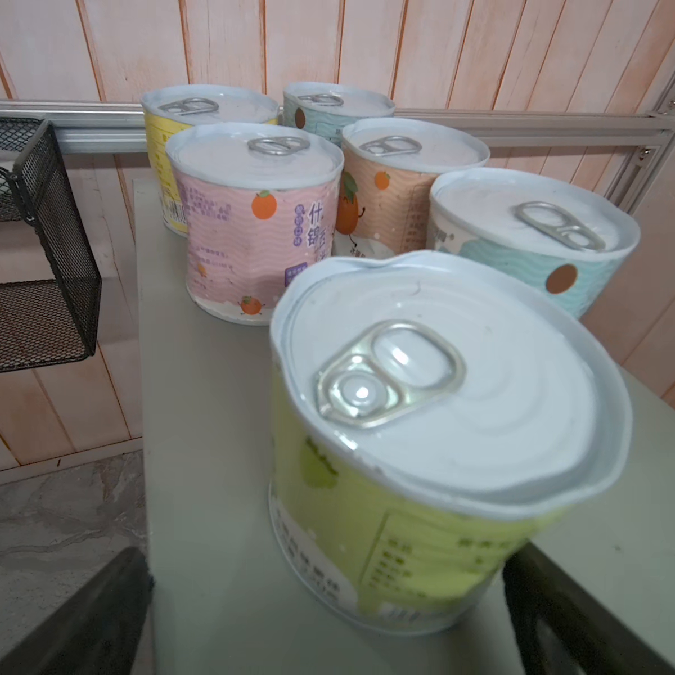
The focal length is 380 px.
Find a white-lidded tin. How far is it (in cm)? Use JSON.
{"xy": [518, 221], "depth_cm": 13.9}
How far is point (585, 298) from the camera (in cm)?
13.3
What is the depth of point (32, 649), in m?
0.064
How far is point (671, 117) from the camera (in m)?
0.513
